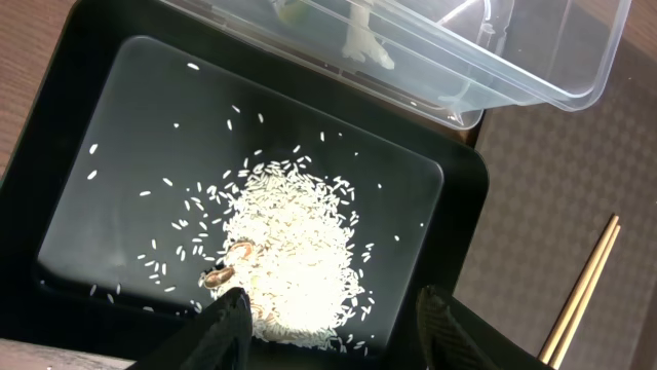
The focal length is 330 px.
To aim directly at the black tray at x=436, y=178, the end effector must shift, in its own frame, down.
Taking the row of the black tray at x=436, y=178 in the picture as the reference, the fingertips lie below it.
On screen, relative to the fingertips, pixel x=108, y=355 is lower.
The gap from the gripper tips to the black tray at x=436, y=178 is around 20.0 cm.
